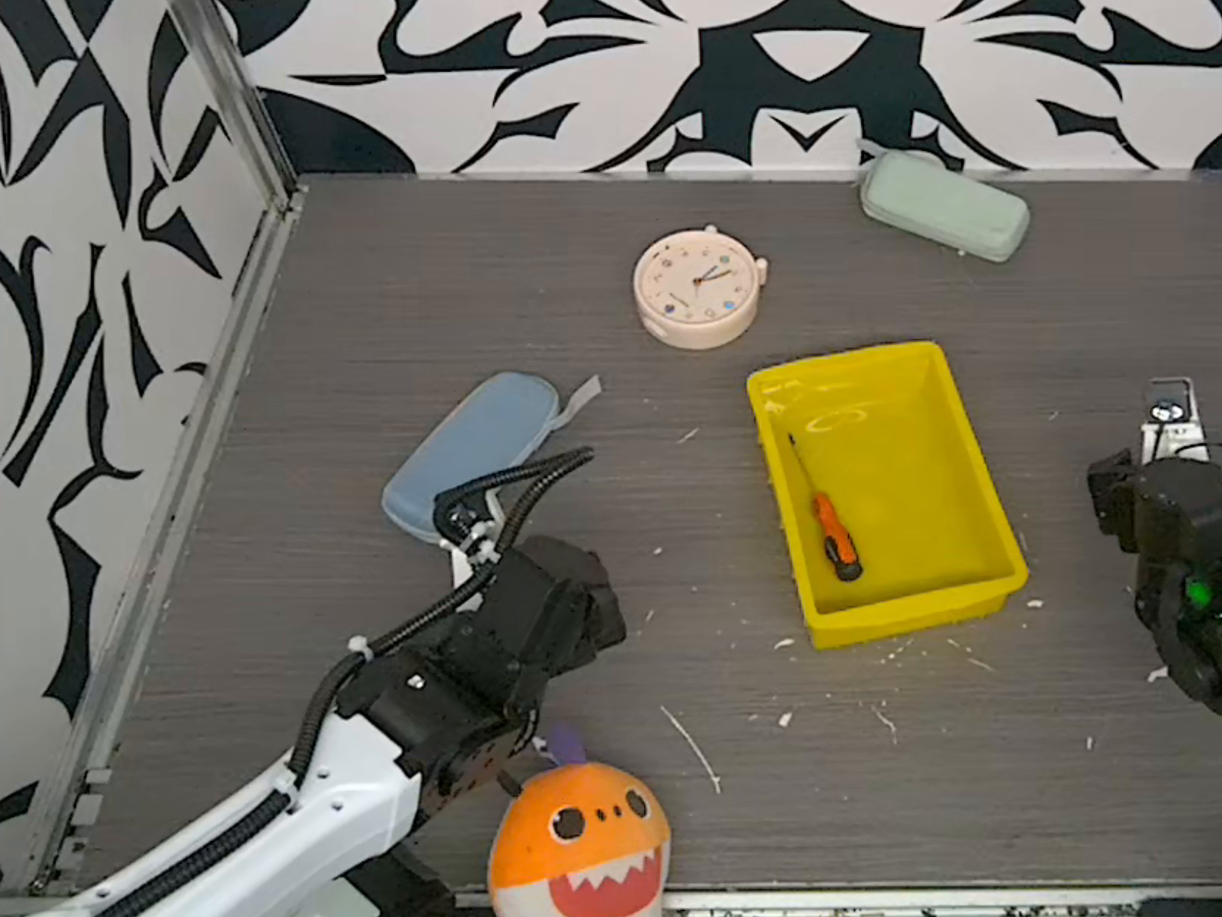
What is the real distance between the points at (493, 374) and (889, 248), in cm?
42.7
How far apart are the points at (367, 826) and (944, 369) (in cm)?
59.4
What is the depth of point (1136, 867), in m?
0.798
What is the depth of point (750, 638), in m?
0.906
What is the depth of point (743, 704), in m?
0.872
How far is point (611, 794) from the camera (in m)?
0.759
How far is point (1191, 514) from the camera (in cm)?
71.1
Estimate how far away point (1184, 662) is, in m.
0.702
